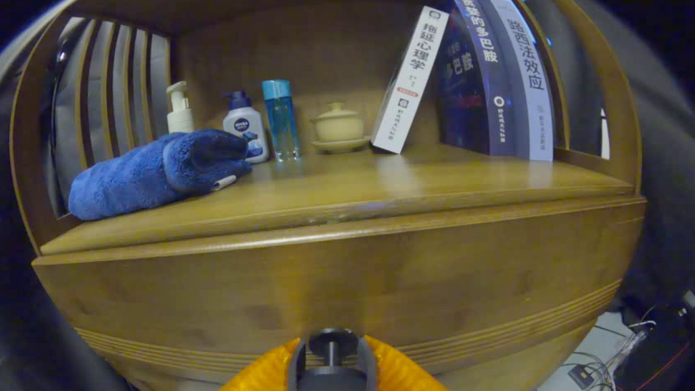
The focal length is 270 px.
Query: Depth check: is the folded blue towel seen at 154,172 in front of the lidded cup seen at 340,127 from the camera's point of view? Answer yes or no.
Result: yes
Query: Determine whether the drawer seen at 328,288 is positioned farther from the camera than the pump bottle seen at 180,108. Answer yes or no.
Result: no
Query: Camera distance of the lotion bottle seen at 246,127? Measure in cm. No need to be exact. Number only.
Result: 37
Query: Compute the depth of pixel 472,231 in camera coordinates. Measure in cm. No need to be exact. Number only.
Result: 11
Query: Can you tell how far the countertop seen at 378,185 is from the camera? Measure in cm. No need to be exact. Number only.
Result: 15
